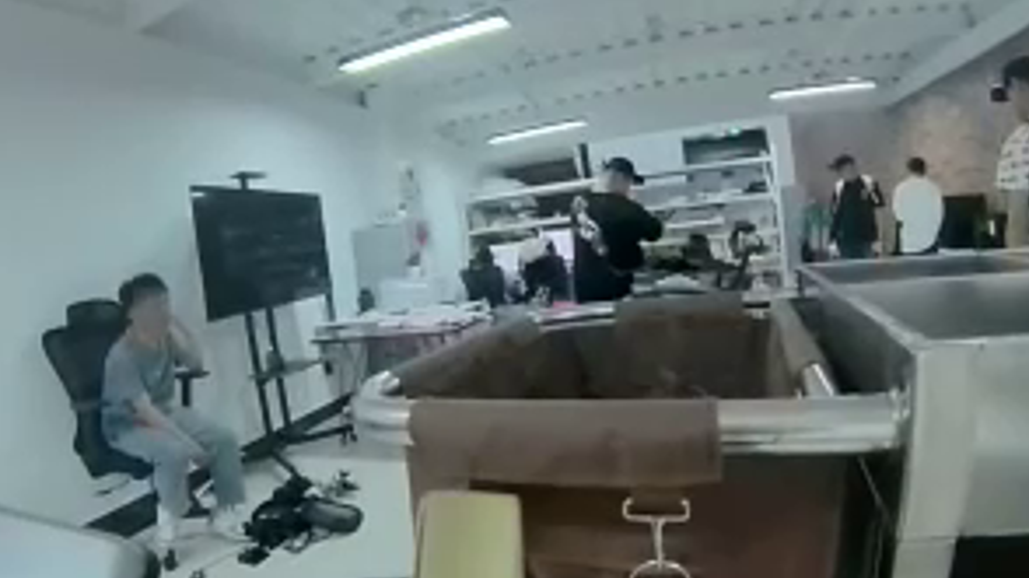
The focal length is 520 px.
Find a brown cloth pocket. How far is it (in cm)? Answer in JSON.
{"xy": [617, 443], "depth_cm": 22.8}
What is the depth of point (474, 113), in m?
5.000
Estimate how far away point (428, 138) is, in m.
5.196
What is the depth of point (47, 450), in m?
2.224
